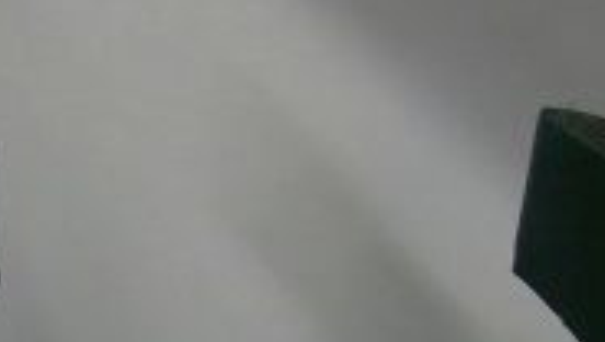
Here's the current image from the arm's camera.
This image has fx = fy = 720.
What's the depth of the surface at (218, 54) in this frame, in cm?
It's roughly 17.9 cm from the lens.
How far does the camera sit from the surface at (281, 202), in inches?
Close to 6.3 in.
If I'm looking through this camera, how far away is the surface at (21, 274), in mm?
That's 160 mm.
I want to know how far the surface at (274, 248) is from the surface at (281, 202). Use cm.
Straight line: 1.1 cm.
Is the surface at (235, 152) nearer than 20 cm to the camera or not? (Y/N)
Y.
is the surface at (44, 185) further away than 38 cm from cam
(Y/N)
N.
